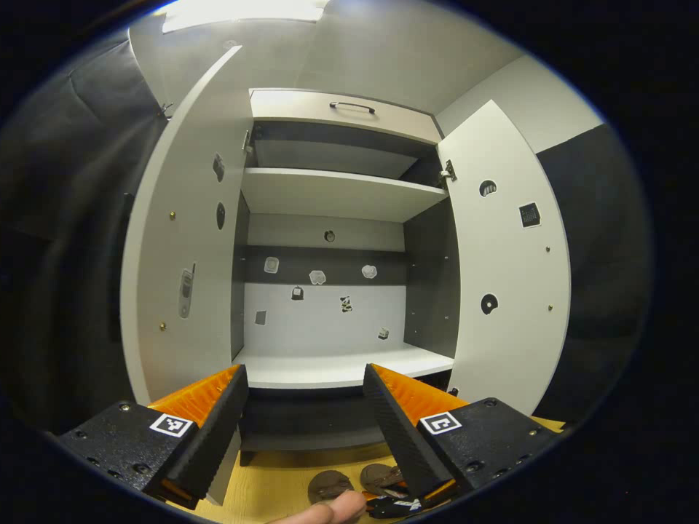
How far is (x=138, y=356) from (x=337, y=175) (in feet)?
1.534

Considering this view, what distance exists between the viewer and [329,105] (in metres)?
0.460

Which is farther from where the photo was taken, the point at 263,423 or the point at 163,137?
the point at 263,423

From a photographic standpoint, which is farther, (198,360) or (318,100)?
(318,100)

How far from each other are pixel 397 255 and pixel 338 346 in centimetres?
35.6

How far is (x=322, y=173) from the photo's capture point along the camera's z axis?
444 millimetres

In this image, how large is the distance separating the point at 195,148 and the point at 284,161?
504 mm

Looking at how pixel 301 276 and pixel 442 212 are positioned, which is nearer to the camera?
pixel 442 212

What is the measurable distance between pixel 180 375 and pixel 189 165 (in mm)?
214

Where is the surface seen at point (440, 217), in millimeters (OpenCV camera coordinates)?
(236, -126, 552)

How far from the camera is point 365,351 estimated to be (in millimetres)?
605

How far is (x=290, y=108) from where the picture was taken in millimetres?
430

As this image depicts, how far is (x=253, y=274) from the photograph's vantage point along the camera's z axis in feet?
1.946

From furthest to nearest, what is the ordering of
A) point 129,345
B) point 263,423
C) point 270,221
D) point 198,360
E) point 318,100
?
point 270,221, point 318,100, point 263,423, point 198,360, point 129,345

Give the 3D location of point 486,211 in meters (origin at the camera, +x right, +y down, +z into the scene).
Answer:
(0.273, -0.110, 0.391)

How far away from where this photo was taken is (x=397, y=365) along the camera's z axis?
1.508 feet

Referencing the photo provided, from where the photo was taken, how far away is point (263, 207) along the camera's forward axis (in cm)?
58.8

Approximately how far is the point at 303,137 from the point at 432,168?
348mm

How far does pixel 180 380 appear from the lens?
0.134 metres

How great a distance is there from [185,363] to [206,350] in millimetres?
61

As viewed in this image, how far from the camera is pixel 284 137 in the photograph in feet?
1.629

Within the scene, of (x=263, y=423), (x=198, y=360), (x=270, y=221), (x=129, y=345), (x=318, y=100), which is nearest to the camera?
(x=129, y=345)

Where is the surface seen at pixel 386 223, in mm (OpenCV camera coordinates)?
(122, -136, 724)
